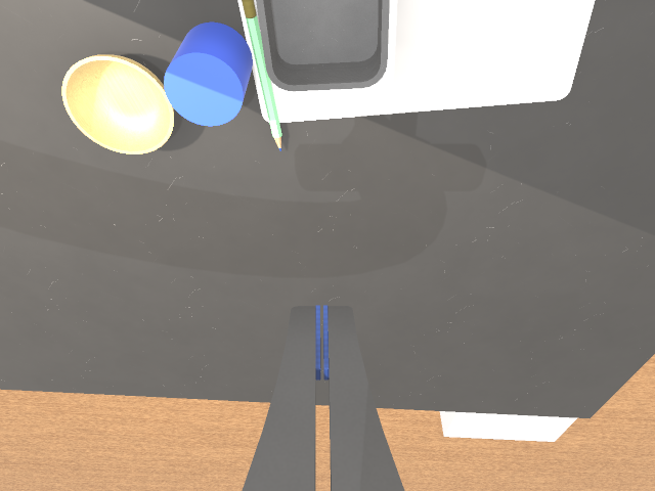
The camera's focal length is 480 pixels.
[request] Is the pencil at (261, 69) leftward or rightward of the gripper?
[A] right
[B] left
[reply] B
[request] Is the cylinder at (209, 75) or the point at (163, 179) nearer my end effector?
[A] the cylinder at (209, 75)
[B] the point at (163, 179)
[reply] A
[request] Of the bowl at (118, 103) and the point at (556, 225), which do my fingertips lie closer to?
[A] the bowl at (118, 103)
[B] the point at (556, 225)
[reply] A
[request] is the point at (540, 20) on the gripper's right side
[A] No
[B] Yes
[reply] B
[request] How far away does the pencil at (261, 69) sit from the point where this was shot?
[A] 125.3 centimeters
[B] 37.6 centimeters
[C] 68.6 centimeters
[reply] B
